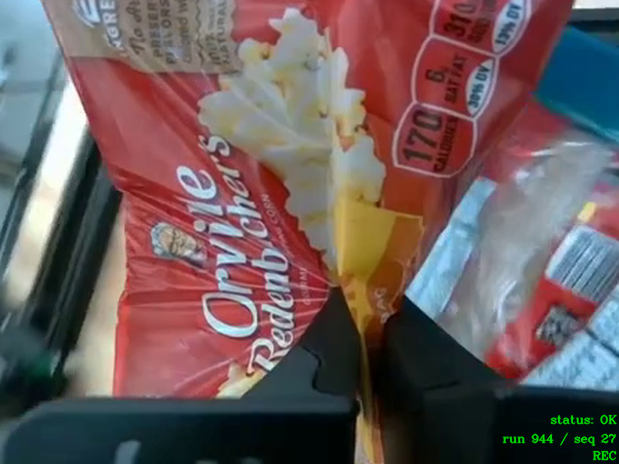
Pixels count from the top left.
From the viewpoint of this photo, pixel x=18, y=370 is 38 cm away.
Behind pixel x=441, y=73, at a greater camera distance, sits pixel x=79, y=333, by 32 cm.
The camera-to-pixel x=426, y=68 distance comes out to 8 cm.
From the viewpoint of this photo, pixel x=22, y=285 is 44 cm away.
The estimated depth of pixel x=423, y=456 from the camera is 6 cm.
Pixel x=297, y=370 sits 7 cm from the camera.
